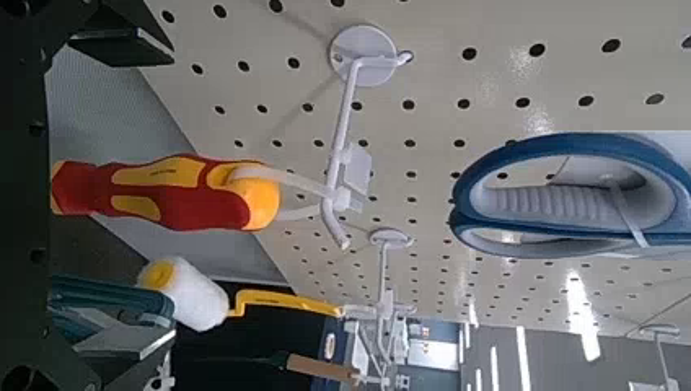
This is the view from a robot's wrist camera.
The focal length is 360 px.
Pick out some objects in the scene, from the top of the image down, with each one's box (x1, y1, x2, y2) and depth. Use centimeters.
- white pegboard hook: [319, 26, 412, 249]; 17.0 cm
- red and yellow screwdriver: [51, 155, 280, 231]; 12.7 cm
- white pegboard hook: [370, 228, 414, 365]; 30.9 cm
- white paint roller: [137, 257, 230, 332]; 29.8 cm
- white pegboard hook: [639, 324, 681, 391]; 38.4 cm
- wooden handled tool: [194, 352, 359, 386]; 43.5 cm

